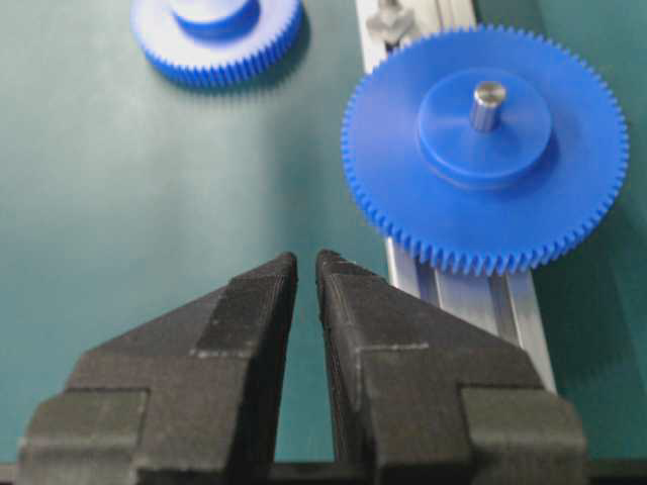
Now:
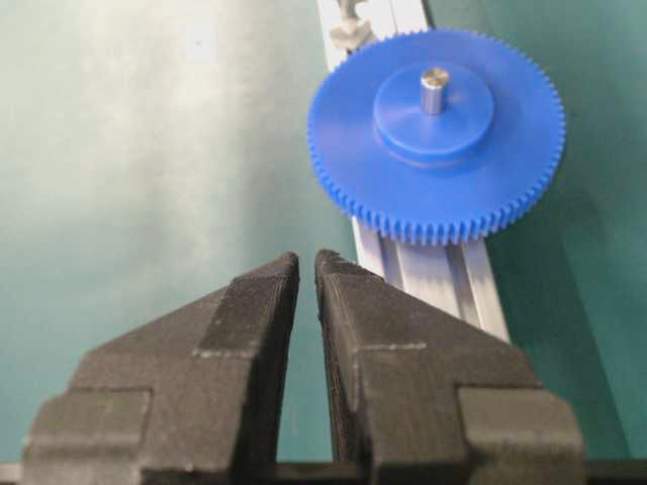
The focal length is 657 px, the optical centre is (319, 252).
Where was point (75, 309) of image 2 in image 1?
[81, 316]
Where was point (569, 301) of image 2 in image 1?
[617, 339]
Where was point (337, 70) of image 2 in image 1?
[376, 70]
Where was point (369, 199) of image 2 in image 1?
[406, 219]
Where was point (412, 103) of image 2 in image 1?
[461, 116]
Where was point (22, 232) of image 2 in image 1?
[26, 227]
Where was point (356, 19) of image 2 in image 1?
[397, 8]
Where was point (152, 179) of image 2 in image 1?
[167, 175]
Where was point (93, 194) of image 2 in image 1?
[103, 188]
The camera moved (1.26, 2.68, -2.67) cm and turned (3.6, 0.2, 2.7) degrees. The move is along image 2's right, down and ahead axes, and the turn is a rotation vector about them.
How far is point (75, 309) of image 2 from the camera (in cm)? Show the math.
Same point in image 1: (81, 316)
Lens distortion: small
Without the rotation = (81, 316) rotated by (-3.6, -0.2, -2.7) degrees = (81, 369)
Disparity in y = 369 - 309 = 60 px
Pixels from centre = 369 - 252 = 117 px
Depth = (focal length * move down - pixels from centre * move ahead) / disparity = (657 * 2.68 - 117 * (-2.67)) / 60 = (1760.76 - (-312.39)) / 60 = 2073.15 / 60 = 34.6 cm
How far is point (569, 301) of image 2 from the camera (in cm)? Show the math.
Same point in image 1: (617, 339)
Lens distortion: small
Without the rotation = (617, 339) rotated by (-3.6, -0.2, -2.7) degrees = (622, 367)
Disparity in y = 367 - 301 = 66 px
Pixels from centre = 367 - 252 = 115 px
Depth = (focal length * move down - pixels from centre * move ahead) / disparity = (657 * 2.68 - 115 * (-2.67)) / 66 = (1760.76 - (-307.05)) / 66 = 2067.81 / 66 = 31.3 cm
